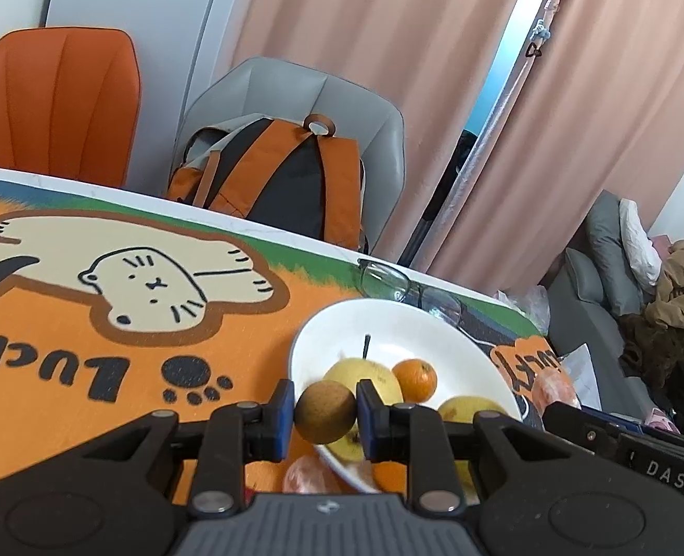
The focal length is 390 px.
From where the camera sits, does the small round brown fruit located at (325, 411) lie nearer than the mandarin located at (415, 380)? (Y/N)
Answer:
Y
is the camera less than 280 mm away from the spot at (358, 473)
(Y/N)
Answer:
Y
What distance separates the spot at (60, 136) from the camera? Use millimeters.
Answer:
721 mm
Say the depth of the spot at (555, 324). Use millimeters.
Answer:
1802 mm
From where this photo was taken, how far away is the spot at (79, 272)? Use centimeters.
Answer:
29 cm
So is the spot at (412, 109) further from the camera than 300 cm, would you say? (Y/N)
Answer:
N
